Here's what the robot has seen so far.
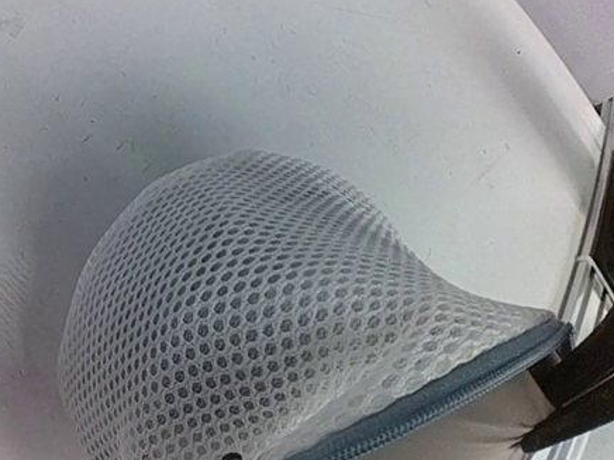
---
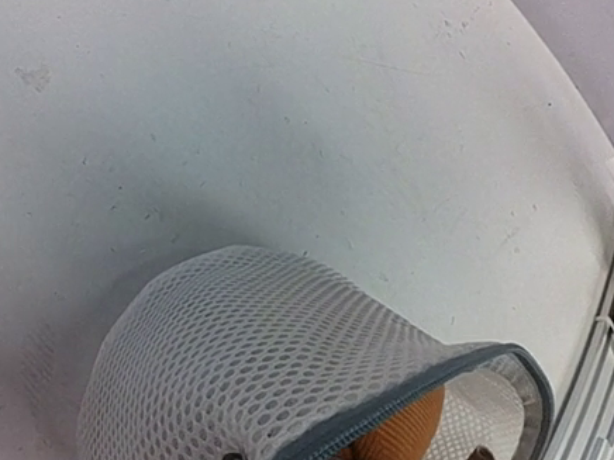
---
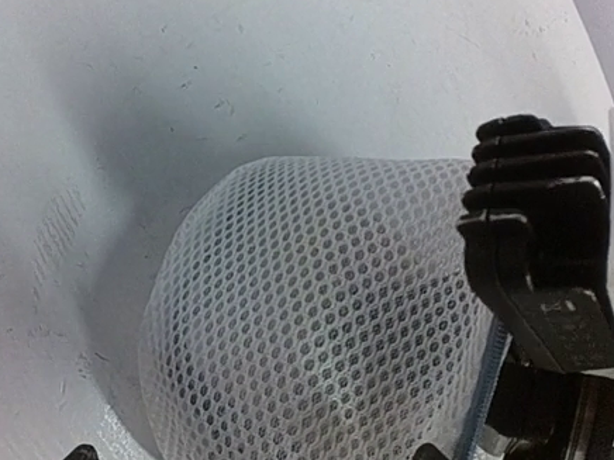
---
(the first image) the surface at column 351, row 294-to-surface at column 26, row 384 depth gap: 7 centimetres
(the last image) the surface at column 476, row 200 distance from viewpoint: 7 centimetres
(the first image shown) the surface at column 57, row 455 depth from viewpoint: 18 centimetres
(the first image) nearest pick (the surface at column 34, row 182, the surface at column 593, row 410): the surface at column 593, row 410
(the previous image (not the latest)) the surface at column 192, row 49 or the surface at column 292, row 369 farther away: the surface at column 192, row 49
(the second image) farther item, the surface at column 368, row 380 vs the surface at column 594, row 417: the surface at column 594, row 417
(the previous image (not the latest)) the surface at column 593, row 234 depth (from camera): 43 centimetres
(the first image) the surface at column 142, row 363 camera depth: 12 centimetres
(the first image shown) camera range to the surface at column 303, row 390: 10 centimetres
